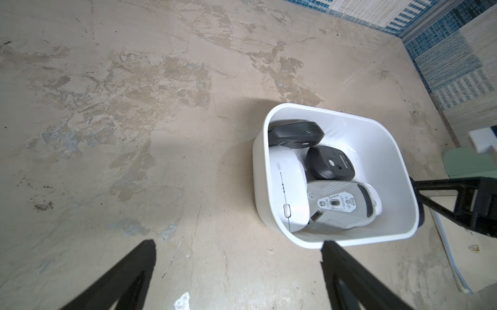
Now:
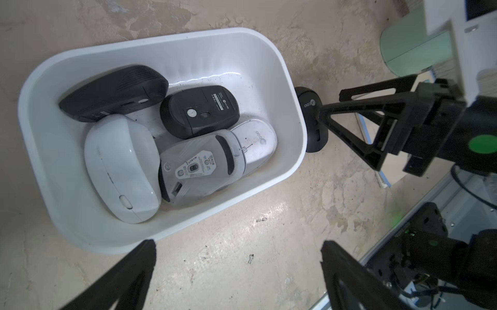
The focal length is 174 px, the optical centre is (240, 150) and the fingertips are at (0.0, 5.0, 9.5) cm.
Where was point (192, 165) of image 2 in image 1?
[334, 200]
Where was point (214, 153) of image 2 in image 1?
[355, 196]
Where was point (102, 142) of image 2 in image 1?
[281, 161]
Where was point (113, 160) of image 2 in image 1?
[288, 176]
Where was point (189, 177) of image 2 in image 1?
[330, 209]
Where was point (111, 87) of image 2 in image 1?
[301, 129]
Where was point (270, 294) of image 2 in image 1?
out of view
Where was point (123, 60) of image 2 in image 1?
[300, 116]
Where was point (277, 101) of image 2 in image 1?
[384, 175]
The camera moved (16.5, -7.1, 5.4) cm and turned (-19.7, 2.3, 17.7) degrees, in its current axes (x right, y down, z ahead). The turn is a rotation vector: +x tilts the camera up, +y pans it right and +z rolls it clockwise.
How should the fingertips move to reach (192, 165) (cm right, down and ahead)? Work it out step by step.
Match in image 1: (334, 200)
Lens distortion: small
Without the rotation = (334, 200) rotated by (19.7, -2.3, -17.7) degrees = (326, 111)
Parallax in x = 326 - 192 = 134 px
Pixels from centre = 326 - 240 = 86 px
Depth = (focal length × move right - pixels from centre × move ahead) / parallax = (174 × 16.5 - 86 × 5.4) / 134 = (2871 - 464.4) / 134 = 2406.6 / 134 = 18.0 cm
Right of the camera ≈ -4.9 cm
Down from the camera ≈ 1.4 cm
Offset = (right, down, depth) - fingertips = (-4.9, 1.4, 18.0) - (0.0, 5.0, 9.5) = (-4.9, -3.6, 8.5) cm
If I closed now, would that point be between the fingertips? no
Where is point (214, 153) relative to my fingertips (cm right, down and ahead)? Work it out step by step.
Match in image 1: (355, 196)
Lens distortion: small
Without the rotation = (355, 196) rotated by (19.7, -2.3, -17.7) degrees = (345, 101)
Parallax in x = 345 - 214 = 131 px
Pixels from centre = 345 - 240 = 105 px
Depth = (focal length × move right - pixels from centre × move ahead) / parallax = (174 × 16.5 - 105 × 5.4) / 131 = (2871 - 567) / 131 = 2304 / 131 = 17.6 cm
Right of the camera = (x - centre x) × depth / focal length = (214 - 240) × 17.6 / 174 = -2.6 cm
Down from the camera = (y - centre y) × depth / focal length = (153 - 150) × 17.6 / 174 = 0.3 cm
Offset = (right, down, depth) - fingertips = (-2.6, 0.3, 17.6) - (0.0, 5.0, 9.5) = (-2.6, -4.7, 8.1) cm
If I closed now, would that point be between the fingertips? no
